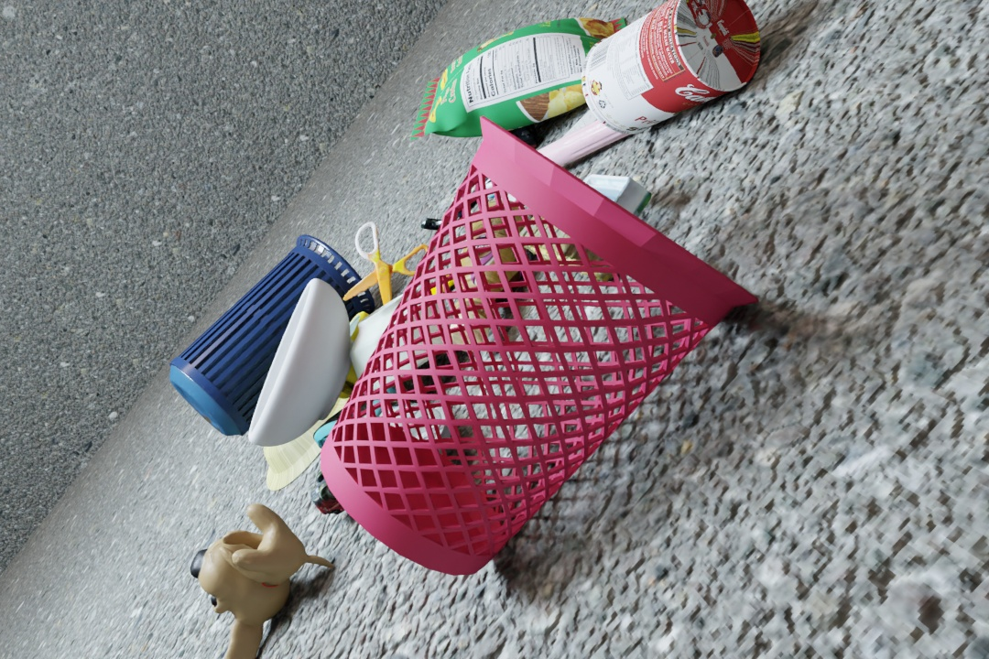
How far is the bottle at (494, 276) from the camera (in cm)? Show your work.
Edges: (471, 203), (489, 341)
Real size parallel to the image plane ~ 12.7 cm
Size in pixels = sqrt((489 - 471)**2 + (341 - 203)**2) = 139 px
Focal length ~ 840 px
Distance = focal length * real size / size in pixels = 840 * 12.7 / 139 = 76.7 cm
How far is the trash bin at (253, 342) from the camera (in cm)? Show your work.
Edges: (344, 258), (194, 409)
Real size parallel to the image plane ~ 27.1 cm
Size in pixels = sqrt((344 - 194)**2 + (409 - 258)**2) = 213 px
Distance = focal length * real size / size in pixels = 840 * 27.1 / 213 = 106.9 cm
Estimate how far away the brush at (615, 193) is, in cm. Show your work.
Edges: (643, 186), (595, 277)
Real size parallel to the image plane ~ 8.3 cm
Size in pixels = sqrt((643 - 595)**2 + (277 - 186)**2) = 103 px
Distance = focal length * real size / size in pixels = 840 * 8.3 / 103 = 67.7 cm
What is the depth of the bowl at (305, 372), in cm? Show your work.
Edges: (329, 284), (265, 446)
Real size parallel to the image plane ~ 17.6 cm
Size in pixels = sqrt((329 - 265)**2 + (446 - 284)**2) = 174 px
Distance = focal length * real size / size in pixels = 840 * 17.6 / 174 = 85.0 cm
